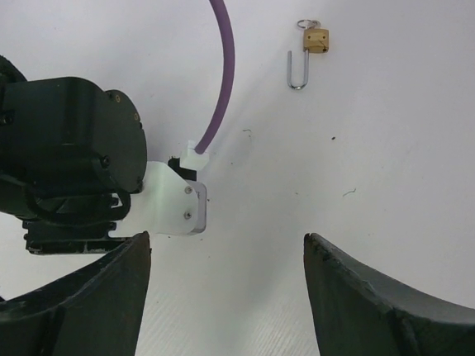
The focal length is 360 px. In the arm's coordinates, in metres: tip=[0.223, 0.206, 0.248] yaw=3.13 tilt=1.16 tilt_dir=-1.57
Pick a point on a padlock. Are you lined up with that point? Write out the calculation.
Padlock: at (315, 35)
Spot straight below the gripper: (237, 274)
Gap right in the image ≈ 0.098 m
Gap up in the image ≈ 0.285 m
Image right, in the arm's axes = (cos(yaw), sin(yaw)) = (cos(3.13), sin(3.13)) = (-1.000, 0.012)
Image up, in the arm's axes = (-sin(yaw), cos(yaw)) = (-0.012, -1.000)
Move = gap right × image right + gap up × image up = 0.098 × (-1.000, 0.012) + 0.285 × (-0.012, -1.000) = (-0.101, -0.284) m
Goal = tip + move = (0.223, 0.206) + (-0.101, -0.284) = (0.122, -0.078) m
Distance to move = √((-0.101)² + (-0.284)²) = 0.301 m
Lined up (within 0.02 m)? 0.301 ≥ 0.02, so no
